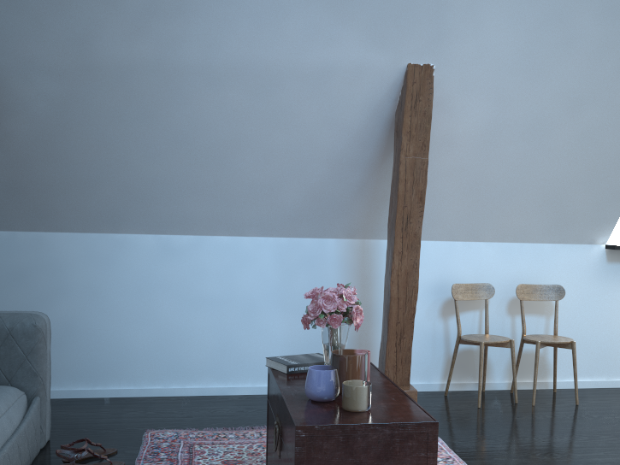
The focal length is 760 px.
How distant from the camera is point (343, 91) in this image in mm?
3922

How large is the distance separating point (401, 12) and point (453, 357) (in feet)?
6.83

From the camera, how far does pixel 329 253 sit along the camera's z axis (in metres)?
4.61

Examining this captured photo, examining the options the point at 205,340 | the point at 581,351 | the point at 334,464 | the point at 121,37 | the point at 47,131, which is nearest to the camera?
the point at 334,464

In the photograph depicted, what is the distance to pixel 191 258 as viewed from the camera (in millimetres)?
4499

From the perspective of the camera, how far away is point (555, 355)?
4674 mm

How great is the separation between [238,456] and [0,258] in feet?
6.27

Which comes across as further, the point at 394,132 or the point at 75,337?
the point at 75,337

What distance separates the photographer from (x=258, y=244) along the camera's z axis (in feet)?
14.9

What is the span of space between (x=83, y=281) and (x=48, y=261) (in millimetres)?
221

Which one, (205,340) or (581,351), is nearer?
(205,340)

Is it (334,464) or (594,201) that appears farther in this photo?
(594,201)

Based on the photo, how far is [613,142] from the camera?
430 centimetres

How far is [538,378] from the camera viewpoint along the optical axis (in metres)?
4.82

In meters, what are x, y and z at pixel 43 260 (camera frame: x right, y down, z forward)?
(-1.50, 0.16, 4.39)

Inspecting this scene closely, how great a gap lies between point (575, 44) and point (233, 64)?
173cm

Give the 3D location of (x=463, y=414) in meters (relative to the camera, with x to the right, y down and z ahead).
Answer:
(0.86, 1.02, 4.15)

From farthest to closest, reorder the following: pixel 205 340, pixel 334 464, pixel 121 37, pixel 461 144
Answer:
pixel 205 340 > pixel 461 144 > pixel 121 37 > pixel 334 464

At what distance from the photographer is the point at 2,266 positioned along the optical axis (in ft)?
14.3

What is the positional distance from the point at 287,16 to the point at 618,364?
124 inches

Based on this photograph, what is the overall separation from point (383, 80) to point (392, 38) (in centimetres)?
24

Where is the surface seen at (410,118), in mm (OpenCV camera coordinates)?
(515, -586, 3898)

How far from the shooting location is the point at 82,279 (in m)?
4.42
